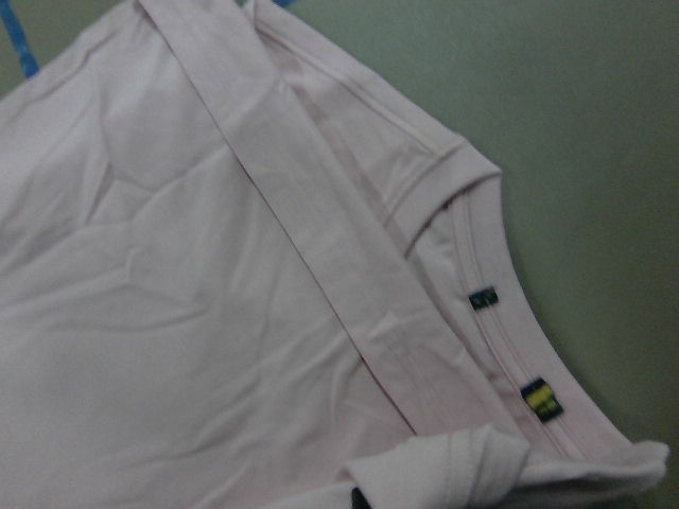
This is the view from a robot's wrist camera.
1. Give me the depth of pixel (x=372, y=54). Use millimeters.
247
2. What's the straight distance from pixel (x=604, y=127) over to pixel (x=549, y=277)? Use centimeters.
7.3
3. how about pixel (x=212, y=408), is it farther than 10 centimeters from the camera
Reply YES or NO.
YES
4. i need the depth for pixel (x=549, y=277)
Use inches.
8.8
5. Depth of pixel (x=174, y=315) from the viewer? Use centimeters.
25.3
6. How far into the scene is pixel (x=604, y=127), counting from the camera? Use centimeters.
22.4
